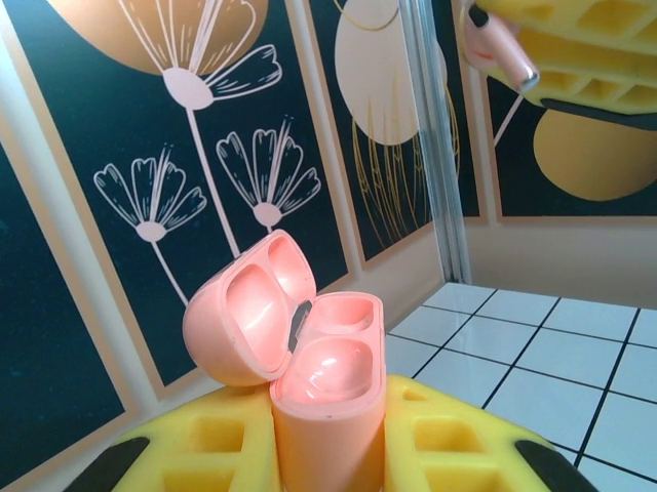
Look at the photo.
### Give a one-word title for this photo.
Gripping

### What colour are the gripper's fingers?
Yellow with black parts

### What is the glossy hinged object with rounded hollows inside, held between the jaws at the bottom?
It is an open earbud charging case.

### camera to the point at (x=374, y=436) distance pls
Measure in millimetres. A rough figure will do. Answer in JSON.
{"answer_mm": 69}

